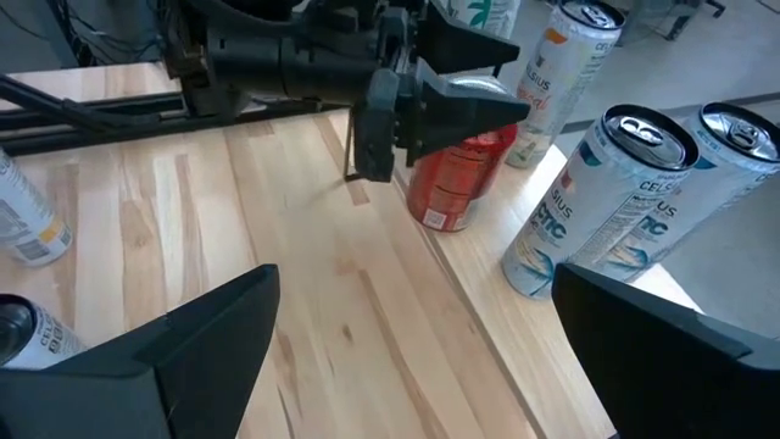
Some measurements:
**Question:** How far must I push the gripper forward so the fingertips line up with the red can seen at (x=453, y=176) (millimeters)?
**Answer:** 192 millimetres from the fingertips.

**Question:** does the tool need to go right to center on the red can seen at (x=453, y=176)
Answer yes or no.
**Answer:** Yes.

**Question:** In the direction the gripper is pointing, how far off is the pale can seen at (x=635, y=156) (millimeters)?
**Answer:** About 110 millimetres, forward only.

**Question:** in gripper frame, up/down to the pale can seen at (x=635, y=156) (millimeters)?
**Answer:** Should be 13 millimetres up.

